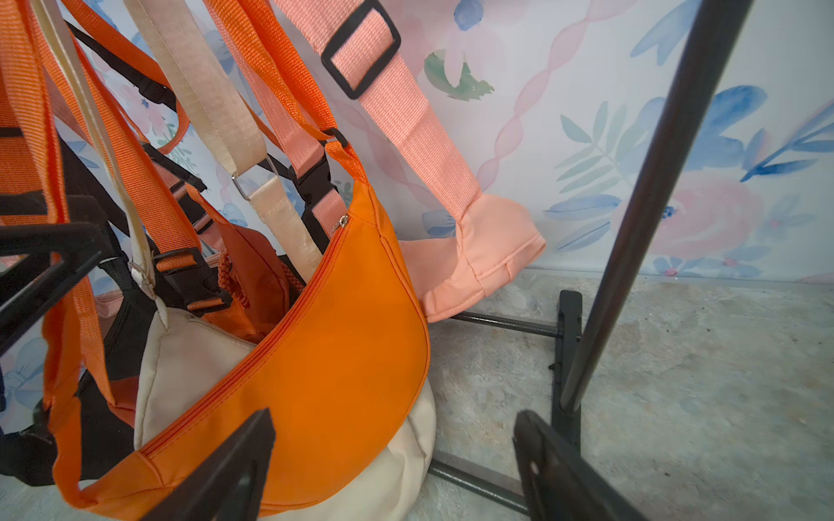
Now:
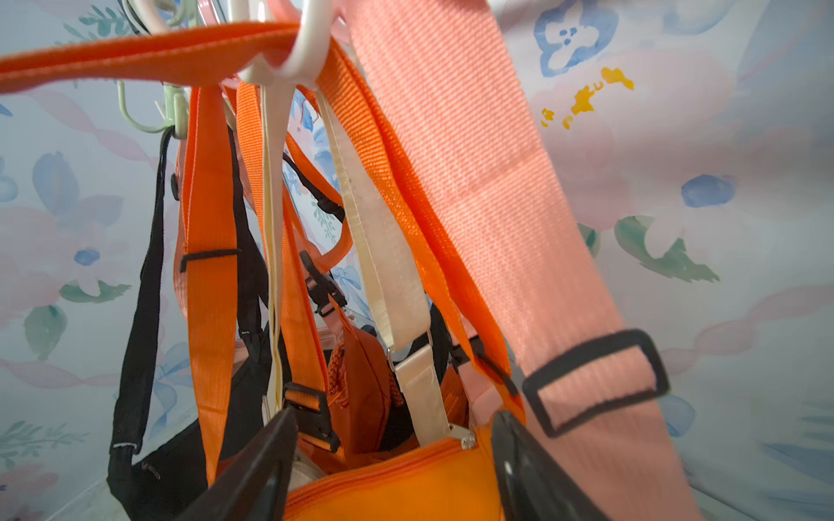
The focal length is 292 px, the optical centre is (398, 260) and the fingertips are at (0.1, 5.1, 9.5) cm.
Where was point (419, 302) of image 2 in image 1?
[247, 115]
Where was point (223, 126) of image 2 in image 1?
out of view
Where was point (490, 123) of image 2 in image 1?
out of view
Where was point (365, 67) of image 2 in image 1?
out of view
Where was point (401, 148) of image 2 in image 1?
out of view
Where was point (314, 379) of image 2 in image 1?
[184, 239]
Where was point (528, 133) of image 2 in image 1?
out of view
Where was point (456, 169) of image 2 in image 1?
out of view
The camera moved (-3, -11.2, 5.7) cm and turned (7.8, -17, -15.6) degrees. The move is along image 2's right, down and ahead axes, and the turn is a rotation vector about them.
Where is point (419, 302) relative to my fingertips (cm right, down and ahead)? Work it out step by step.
Match in image 1: (247, 115)
Lens distortion: small, but non-square pixels can throw off triangulation
Depth by eye ~ 19.2 cm
Right of the camera ~ 1.4 cm
Down from the camera ~ 2.5 cm
From the fingertips = (right, down, depth) - fingertips = (1.4, 2.5, 19.2) - (0.1, 5.1, 9.5) = (1.3, -2.6, 9.7) cm
Between the fingers? no
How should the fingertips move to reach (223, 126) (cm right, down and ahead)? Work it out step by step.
Match in image 1: out of view, so can't triangulate
Depth by eye ~ 23.1 cm
Right of the camera ~ -13.9 cm
Down from the camera ~ -9.9 cm
From the fingertips = (right, down, depth) - fingertips = (-13.9, -9.9, 23.1) - (0.1, 5.1, 9.5) = (-14.0, -15.0, 13.6) cm
Between the fingers? no
